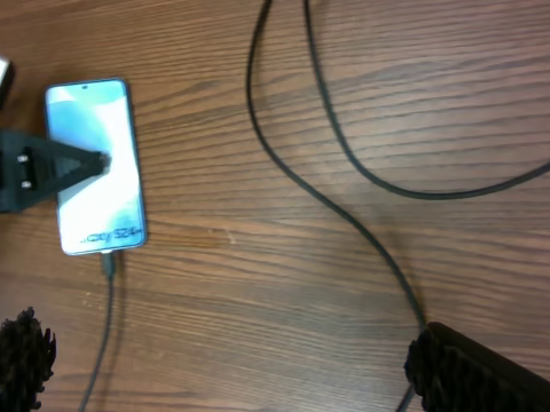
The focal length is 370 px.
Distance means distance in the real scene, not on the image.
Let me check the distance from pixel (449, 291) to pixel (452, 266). ~19 mm
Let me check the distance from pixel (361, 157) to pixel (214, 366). ~222 mm
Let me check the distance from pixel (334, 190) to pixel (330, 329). ~111 mm
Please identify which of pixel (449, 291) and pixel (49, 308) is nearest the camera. pixel (449, 291)
